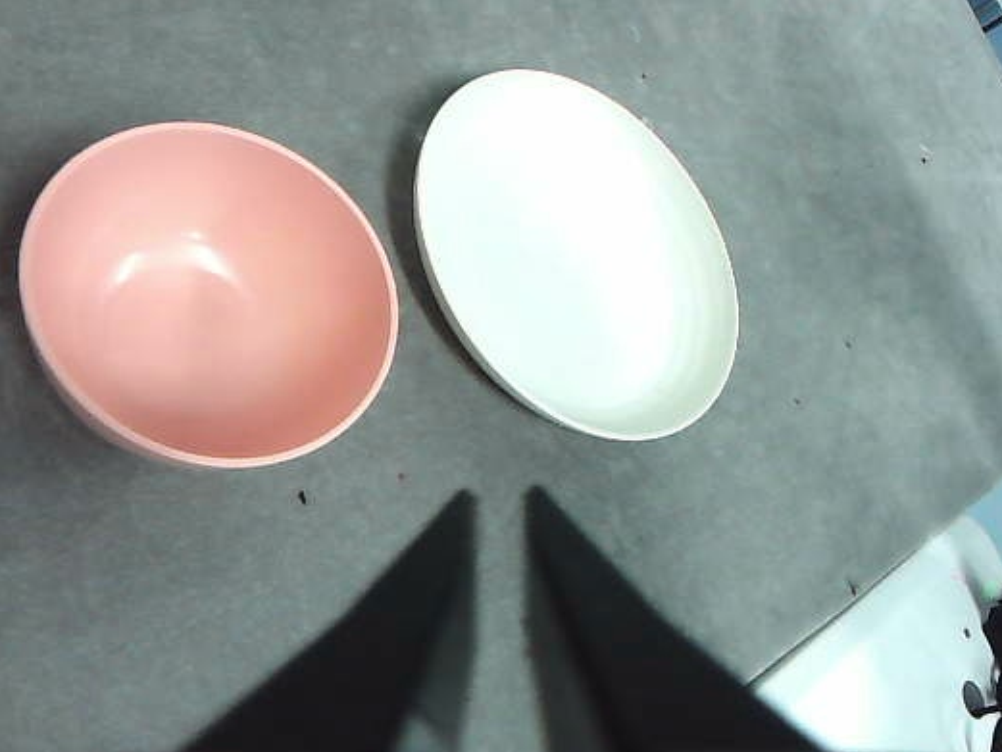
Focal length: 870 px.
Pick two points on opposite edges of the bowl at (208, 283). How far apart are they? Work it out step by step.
Real span ≈ 12.5 cm
Edges: (22, 294), (395, 294)
Span in pixels = 395 - 22 = 373 px
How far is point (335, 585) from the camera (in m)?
0.32
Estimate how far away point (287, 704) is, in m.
0.07
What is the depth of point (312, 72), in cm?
41.2
